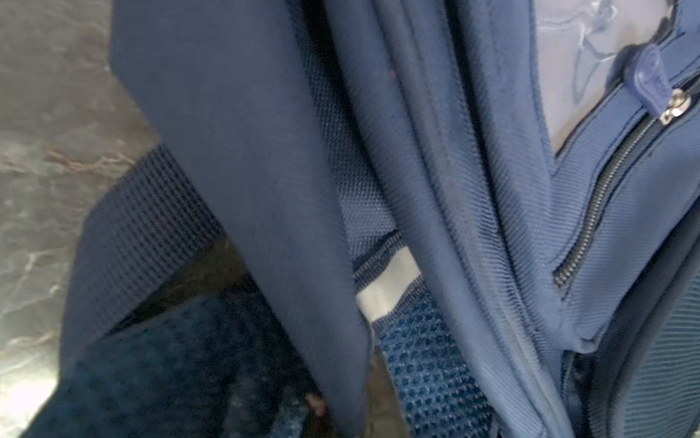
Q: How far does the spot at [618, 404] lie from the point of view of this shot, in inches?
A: 5.5
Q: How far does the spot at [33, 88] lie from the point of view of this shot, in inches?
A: 3.1
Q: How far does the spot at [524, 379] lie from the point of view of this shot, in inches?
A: 4.7
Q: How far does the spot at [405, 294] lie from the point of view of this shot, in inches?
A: 4.2
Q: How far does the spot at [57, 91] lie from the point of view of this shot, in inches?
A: 3.2
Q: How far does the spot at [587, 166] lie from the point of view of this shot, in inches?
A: 4.6
